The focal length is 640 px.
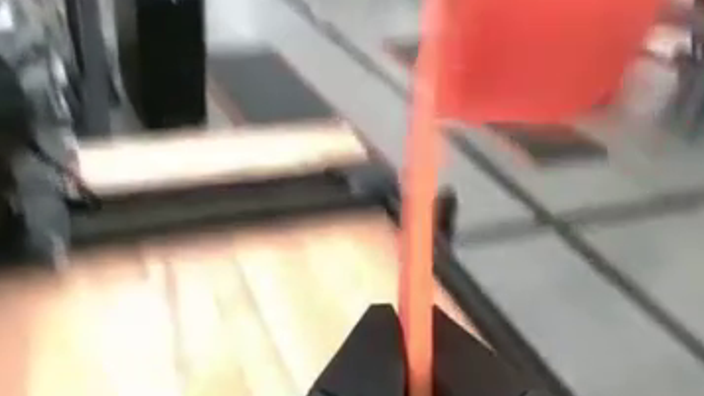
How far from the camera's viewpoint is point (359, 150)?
766mm

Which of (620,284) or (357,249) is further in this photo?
(620,284)

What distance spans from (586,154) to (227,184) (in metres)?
2.506

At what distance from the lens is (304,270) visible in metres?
0.563

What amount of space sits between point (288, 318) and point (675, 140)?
3039mm

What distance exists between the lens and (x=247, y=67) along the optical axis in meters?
3.218

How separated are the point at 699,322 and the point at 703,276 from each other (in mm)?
263

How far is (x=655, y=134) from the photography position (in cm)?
311.7

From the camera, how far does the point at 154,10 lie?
88.28 inches

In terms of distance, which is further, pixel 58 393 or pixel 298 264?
pixel 298 264

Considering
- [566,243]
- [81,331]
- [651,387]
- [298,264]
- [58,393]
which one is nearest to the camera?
[58,393]

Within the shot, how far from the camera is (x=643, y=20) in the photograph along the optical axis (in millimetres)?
99

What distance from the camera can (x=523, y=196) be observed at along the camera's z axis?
2.475m

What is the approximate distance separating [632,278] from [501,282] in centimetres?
45.9

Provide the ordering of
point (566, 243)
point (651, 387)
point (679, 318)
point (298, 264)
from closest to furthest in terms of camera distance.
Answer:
point (298, 264) < point (651, 387) < point (679, 318) < point (566, 243)

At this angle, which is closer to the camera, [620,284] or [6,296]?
[6,296]

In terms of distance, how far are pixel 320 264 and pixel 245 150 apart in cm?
22.0

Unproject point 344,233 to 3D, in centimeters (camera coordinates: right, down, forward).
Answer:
(-0.8, 3.5, 62.2)

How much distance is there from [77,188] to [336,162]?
10.45 inches

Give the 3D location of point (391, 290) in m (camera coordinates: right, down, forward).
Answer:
(0.034, 0.082, 0.555)

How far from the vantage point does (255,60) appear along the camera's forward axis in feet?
10.856

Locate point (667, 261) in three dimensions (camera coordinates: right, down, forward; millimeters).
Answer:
(1084, 219, 2188)

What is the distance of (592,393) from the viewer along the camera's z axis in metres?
1.634
